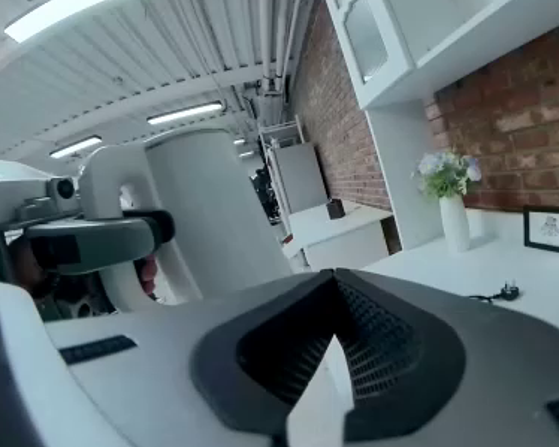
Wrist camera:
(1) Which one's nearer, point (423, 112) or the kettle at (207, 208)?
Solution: The kettle at (207, 208).
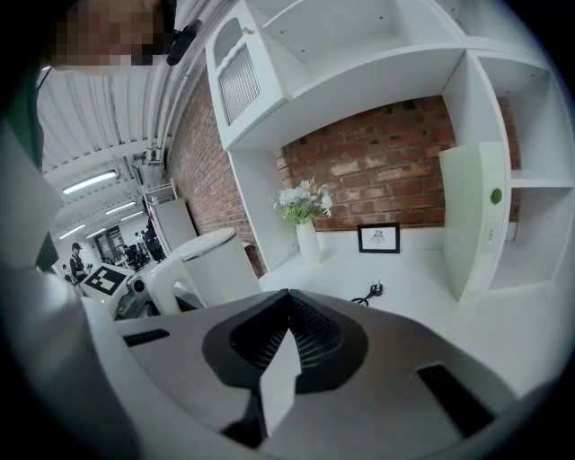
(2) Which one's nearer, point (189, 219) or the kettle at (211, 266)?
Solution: The kettle at (211, 266).
